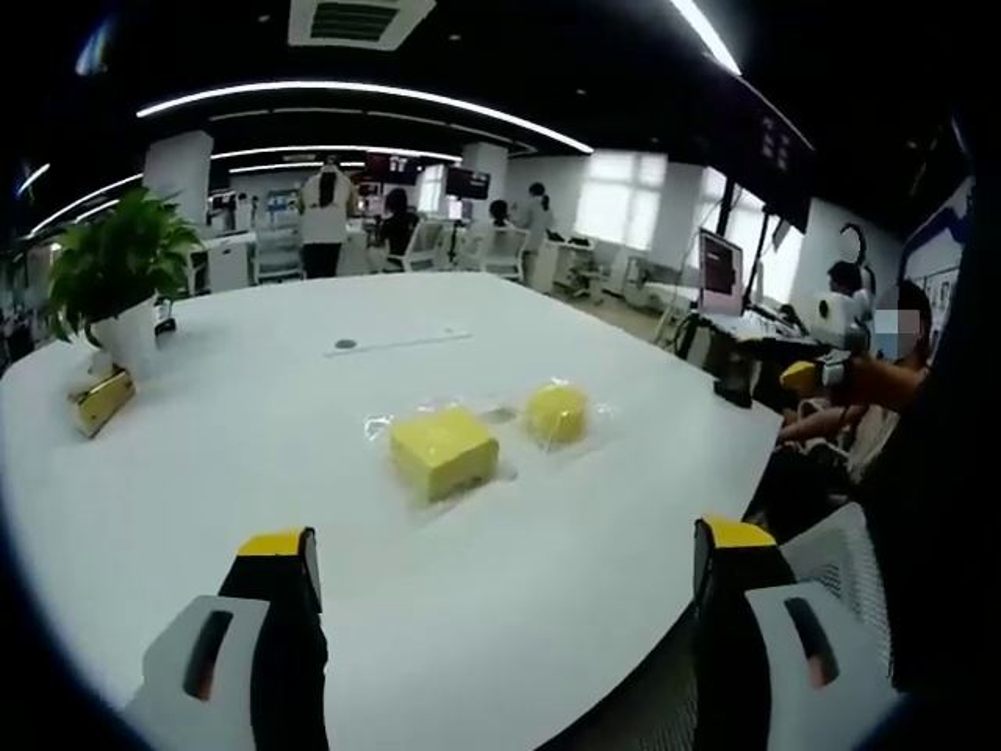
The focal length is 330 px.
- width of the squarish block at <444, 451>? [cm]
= 10.0
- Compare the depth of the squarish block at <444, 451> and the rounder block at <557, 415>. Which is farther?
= rounder block
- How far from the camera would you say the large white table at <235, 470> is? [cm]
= 24.6
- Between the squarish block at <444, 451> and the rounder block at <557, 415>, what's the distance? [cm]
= 15.3
